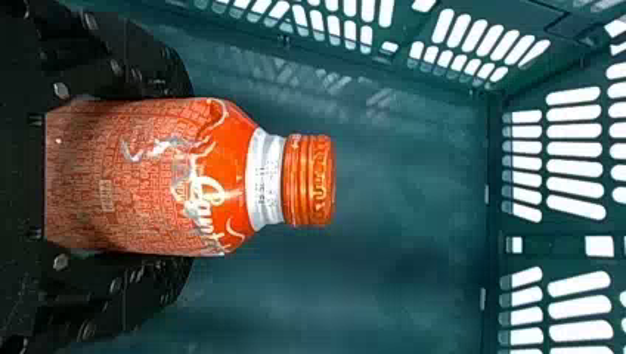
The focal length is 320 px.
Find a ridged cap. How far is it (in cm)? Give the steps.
Position in the image: (310, 179)
Edges: (308, 134), (308, 226)
Span in the image = 226 − 134 = 92 px
Physical span ≈ 4.1 cm
Distance from the camera = focal length × physical span ÷ span in the image = 320 × 4.1 ÷ 92 = 14.3 cm
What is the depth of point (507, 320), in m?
0.25
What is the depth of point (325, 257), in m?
0.26
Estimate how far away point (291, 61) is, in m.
0.28
